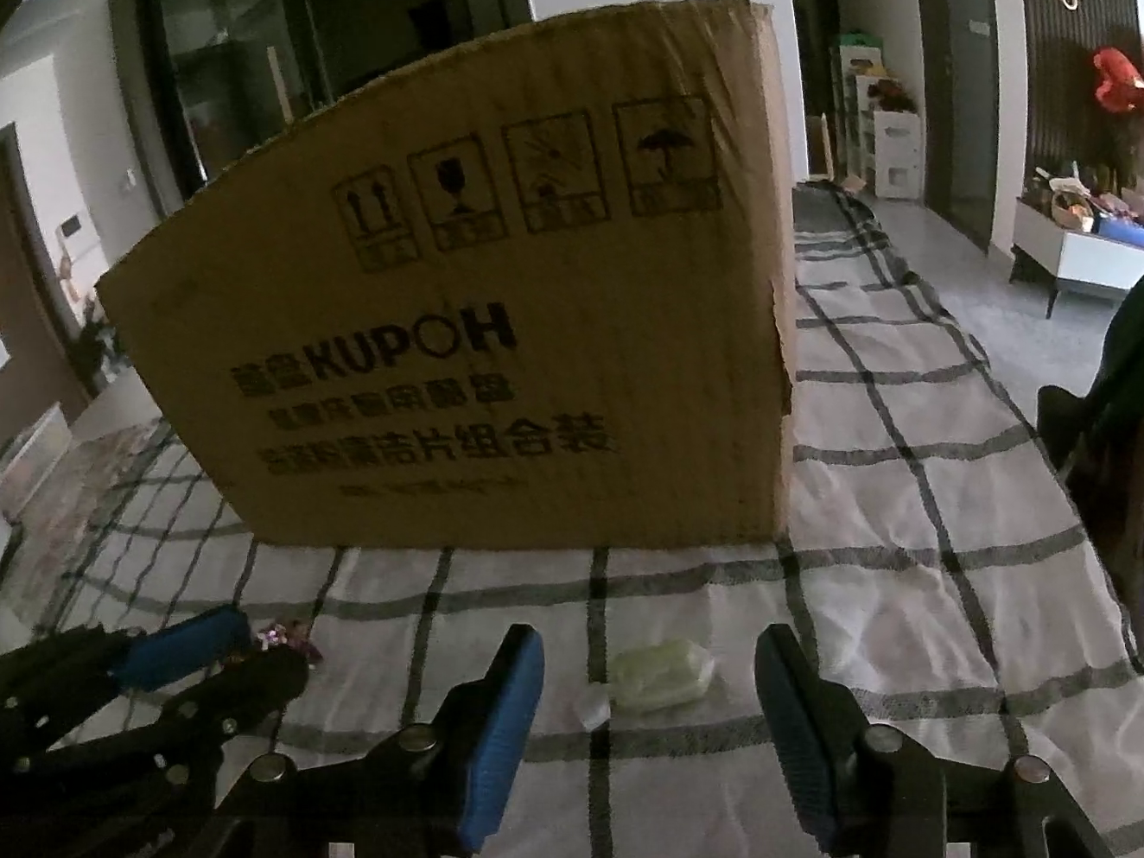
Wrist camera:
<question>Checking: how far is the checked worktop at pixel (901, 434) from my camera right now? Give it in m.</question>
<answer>About 0.194 m</answer>
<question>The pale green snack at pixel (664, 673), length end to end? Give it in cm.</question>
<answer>About 3.2 cm</answer>
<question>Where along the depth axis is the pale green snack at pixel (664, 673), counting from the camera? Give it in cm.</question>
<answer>About 14.0 cm</answer>
